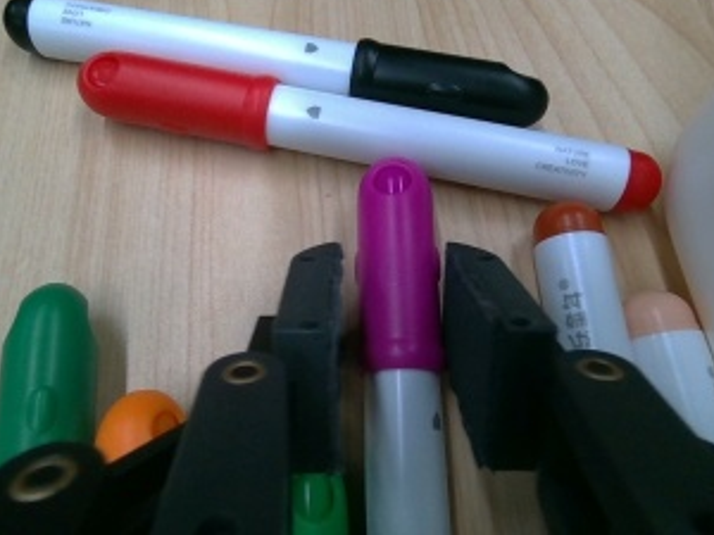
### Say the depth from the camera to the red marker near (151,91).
Approx. 0.117 m.

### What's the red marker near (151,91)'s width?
Approx. 0.013 m.

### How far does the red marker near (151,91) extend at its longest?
Approx. 0.133 m.

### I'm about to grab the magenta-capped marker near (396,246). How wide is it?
Approx. 0.014 m.

